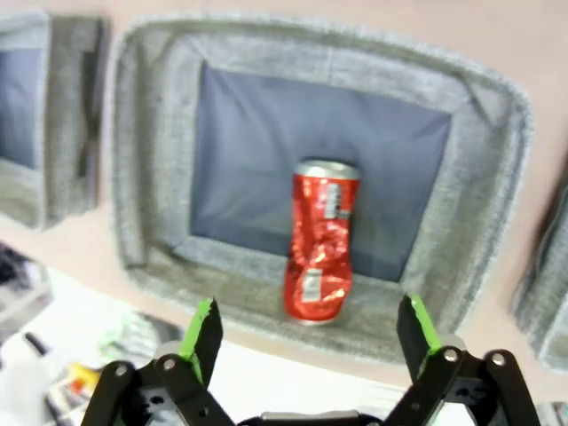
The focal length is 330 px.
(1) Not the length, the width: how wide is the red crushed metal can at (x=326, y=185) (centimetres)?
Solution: Around 4.4 centimetres.
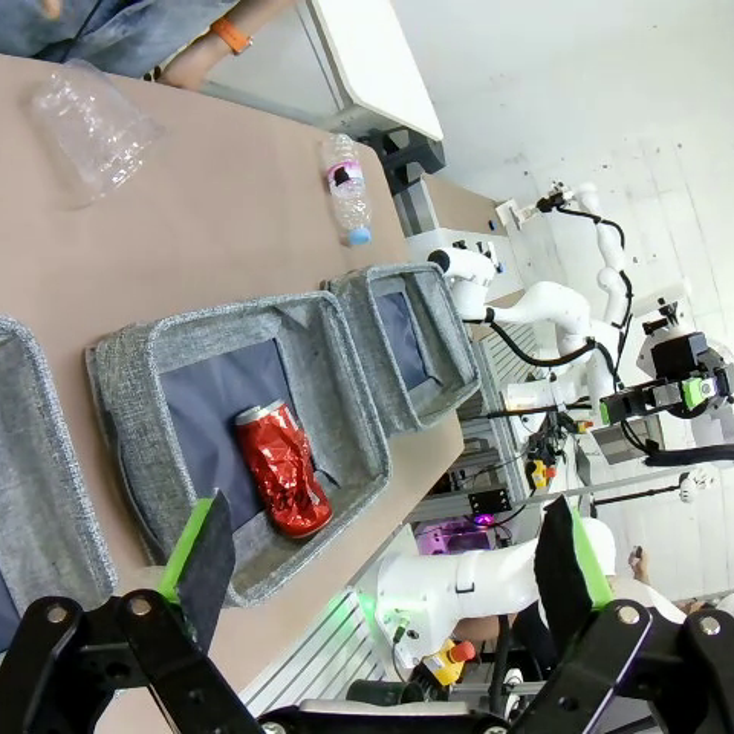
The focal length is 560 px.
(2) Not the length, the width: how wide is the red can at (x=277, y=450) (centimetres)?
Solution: Around 5.6 centimetres.
